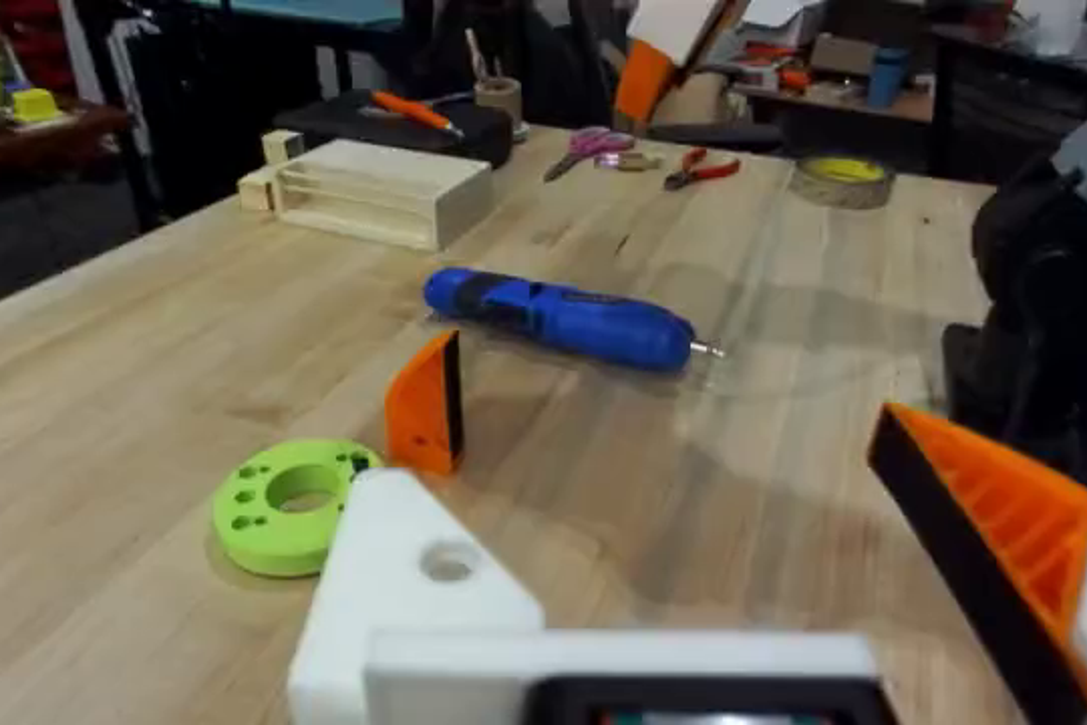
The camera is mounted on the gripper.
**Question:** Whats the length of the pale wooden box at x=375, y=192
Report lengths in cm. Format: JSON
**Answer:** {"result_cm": 21.2}

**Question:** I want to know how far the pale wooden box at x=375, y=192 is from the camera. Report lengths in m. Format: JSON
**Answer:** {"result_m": 0.683}

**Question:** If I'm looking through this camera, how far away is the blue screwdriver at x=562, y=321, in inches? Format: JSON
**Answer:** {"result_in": 20.1}

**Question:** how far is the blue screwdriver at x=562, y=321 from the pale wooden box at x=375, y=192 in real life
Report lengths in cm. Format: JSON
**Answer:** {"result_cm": 27.6}

